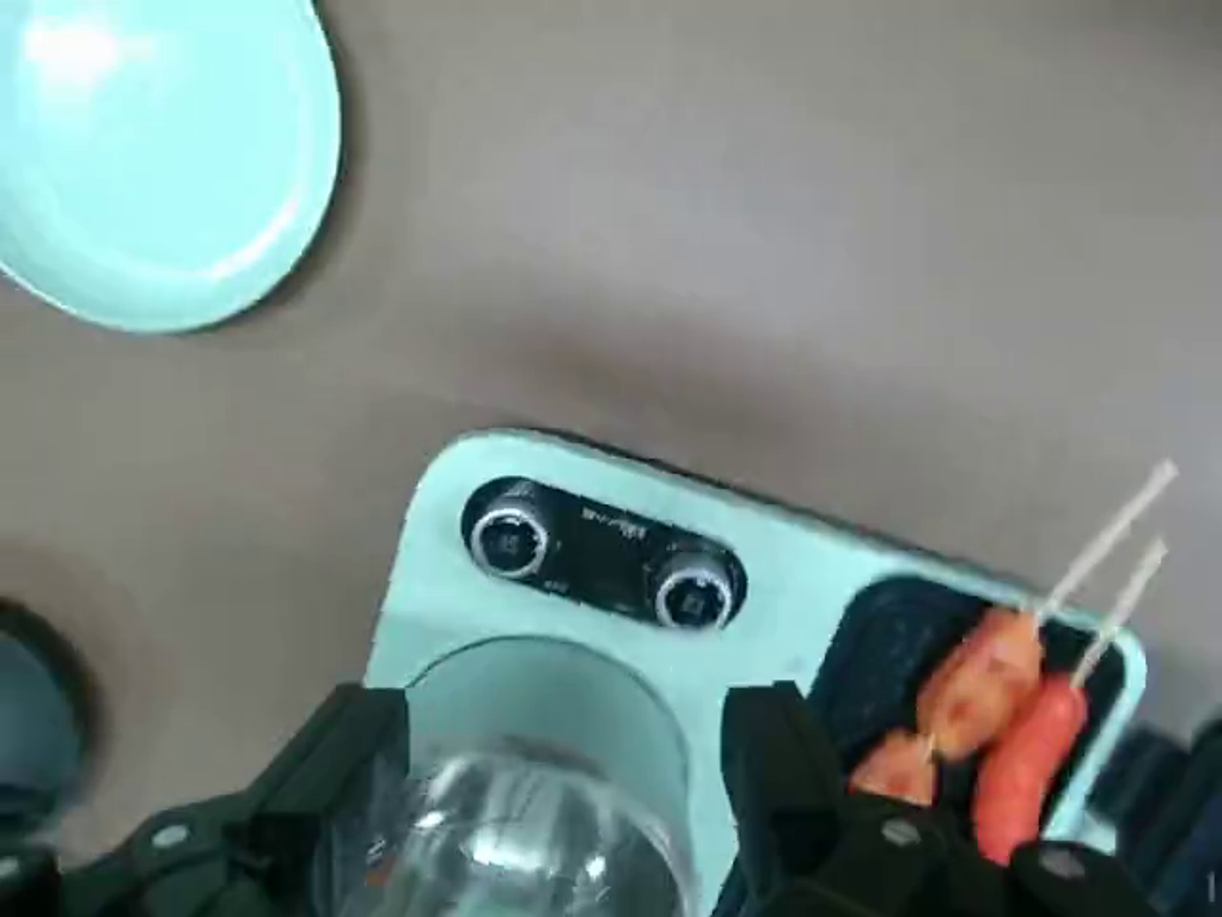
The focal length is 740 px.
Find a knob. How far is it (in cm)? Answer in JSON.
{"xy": [694, 587], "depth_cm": 32.0}
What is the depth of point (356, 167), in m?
0.355
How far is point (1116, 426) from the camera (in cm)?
36.8
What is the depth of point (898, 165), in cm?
34.3
